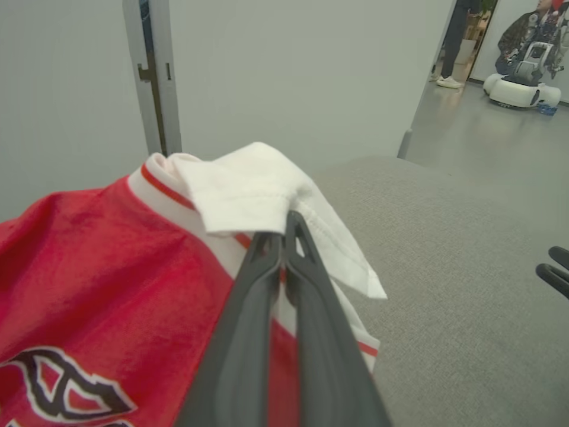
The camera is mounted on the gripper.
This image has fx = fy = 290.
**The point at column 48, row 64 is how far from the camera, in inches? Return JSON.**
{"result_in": 19}

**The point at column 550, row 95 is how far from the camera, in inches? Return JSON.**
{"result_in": 104}

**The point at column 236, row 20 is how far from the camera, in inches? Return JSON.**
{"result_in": 25}

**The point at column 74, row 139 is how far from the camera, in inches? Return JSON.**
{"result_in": 22}

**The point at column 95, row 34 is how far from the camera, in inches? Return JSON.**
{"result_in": 19}

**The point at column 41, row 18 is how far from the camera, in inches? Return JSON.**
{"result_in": 17}

